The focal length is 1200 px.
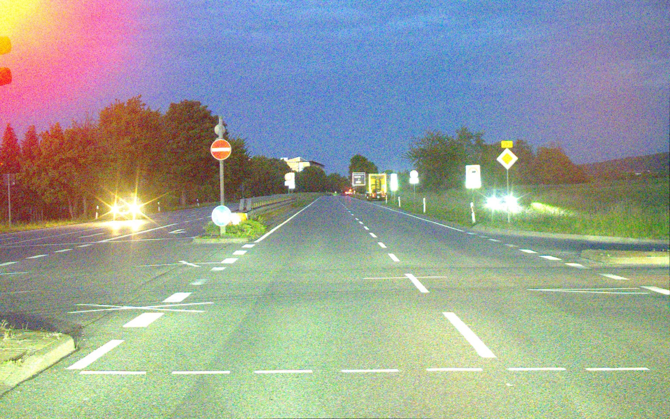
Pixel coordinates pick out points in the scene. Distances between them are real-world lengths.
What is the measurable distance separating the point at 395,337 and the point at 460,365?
2.01 m

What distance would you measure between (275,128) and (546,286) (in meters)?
17.4

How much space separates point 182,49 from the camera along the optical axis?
34.7 meters

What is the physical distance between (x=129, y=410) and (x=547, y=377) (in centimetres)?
342

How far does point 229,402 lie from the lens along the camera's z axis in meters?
8.61

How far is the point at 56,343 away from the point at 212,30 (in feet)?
80.3

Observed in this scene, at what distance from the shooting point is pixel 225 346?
38.6 ft

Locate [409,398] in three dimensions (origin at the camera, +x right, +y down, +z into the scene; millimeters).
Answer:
(564, 1412, 8811)

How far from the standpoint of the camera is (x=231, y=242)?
33.2 meters

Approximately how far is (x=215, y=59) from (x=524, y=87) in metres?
15.3

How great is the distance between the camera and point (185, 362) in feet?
34.6

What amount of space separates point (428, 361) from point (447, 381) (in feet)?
3.20

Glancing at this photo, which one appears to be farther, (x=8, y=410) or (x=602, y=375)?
(x=602, y=375)

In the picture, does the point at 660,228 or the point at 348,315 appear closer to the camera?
the point at 348,315

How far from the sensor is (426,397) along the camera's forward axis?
347 inches

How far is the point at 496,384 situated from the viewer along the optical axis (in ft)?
31.0

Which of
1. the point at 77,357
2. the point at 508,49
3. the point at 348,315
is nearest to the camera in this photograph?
the point at 77,357

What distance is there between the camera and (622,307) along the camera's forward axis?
15.8 meters

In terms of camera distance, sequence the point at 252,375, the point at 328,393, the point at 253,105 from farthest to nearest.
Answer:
the point at 253,105
the point at 252,375
the point at 328,393

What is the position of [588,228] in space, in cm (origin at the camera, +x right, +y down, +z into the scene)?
(812, 73, 3799)

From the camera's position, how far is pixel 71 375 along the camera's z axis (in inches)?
385

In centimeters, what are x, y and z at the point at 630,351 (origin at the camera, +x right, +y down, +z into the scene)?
(285, 139, 1142)
